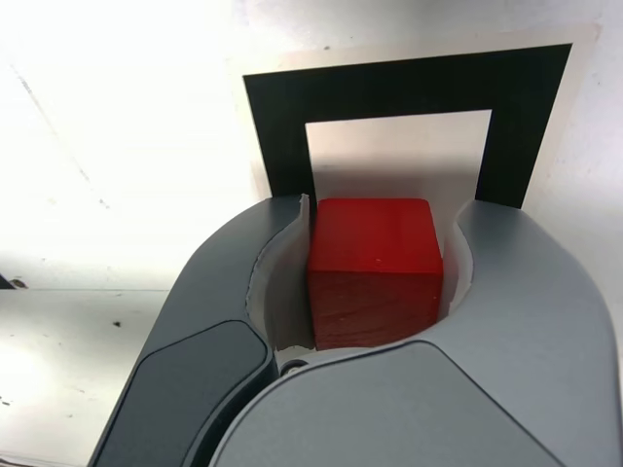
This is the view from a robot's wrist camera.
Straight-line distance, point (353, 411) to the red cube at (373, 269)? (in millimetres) 64
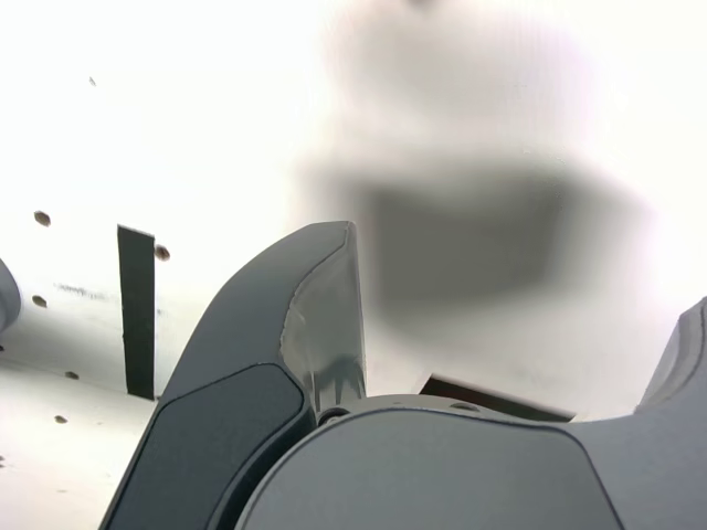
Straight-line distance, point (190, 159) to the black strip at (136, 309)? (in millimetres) 112
